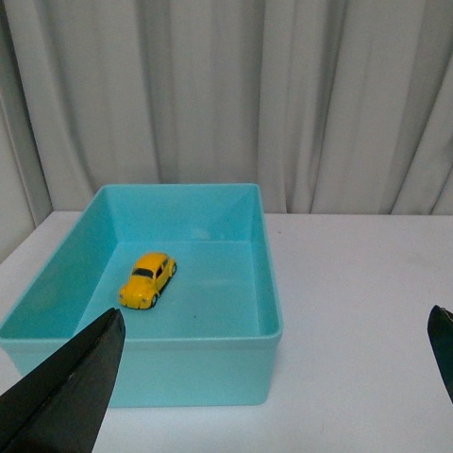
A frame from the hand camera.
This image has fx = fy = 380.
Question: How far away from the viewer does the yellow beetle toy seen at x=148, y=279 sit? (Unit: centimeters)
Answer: 45.9 cm.

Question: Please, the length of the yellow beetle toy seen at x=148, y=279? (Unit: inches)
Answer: 3.2 in.

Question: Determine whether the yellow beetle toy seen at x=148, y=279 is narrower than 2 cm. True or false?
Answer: False.

